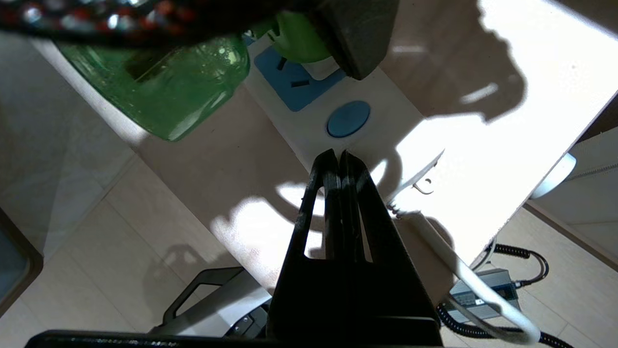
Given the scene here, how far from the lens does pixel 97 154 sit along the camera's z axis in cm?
111.7

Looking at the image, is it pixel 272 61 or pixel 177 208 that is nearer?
pixel 272 61

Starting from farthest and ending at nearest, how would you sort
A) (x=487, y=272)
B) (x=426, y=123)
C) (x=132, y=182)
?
1. (x=132, y=182)
2. (x=487, y=272)
3. (x=426, y=123)

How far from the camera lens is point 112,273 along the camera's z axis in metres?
1.055

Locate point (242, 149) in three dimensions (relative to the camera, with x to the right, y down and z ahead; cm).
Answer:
(-3.3, -1.2, 15.6)

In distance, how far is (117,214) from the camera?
3.502 ft

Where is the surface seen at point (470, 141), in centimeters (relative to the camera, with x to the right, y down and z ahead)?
(7.0, -1.4, 13.8)

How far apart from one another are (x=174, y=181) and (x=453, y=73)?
144 mm

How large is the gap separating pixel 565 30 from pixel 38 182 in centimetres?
154.0

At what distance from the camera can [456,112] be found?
141mm

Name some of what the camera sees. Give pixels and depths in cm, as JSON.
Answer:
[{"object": "power strip", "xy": [382, 130], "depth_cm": 13.2}, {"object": "round blue button", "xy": [348, 118], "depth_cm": 13.5}]

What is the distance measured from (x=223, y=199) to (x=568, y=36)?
0.174 metres

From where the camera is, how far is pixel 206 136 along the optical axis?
161 mm

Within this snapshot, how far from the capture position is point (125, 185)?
107.0 cm

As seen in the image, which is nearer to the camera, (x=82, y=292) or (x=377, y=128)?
(x=377, y=128)

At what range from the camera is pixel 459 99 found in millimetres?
142

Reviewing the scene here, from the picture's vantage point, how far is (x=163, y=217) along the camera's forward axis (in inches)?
40.00

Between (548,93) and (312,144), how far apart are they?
10.4 centimetres
